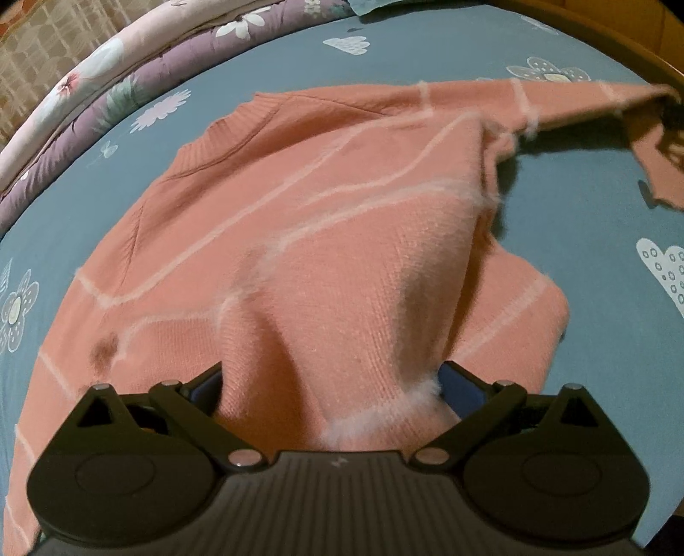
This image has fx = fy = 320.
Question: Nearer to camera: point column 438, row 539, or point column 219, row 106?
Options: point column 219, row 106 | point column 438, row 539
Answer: point column 438, row 539

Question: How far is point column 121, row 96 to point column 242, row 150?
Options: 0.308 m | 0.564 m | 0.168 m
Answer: 0.564 m

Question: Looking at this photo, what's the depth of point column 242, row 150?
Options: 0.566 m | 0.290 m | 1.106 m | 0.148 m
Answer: 0.290 m

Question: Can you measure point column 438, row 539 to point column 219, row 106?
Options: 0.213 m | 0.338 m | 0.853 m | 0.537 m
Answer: 0.537 m

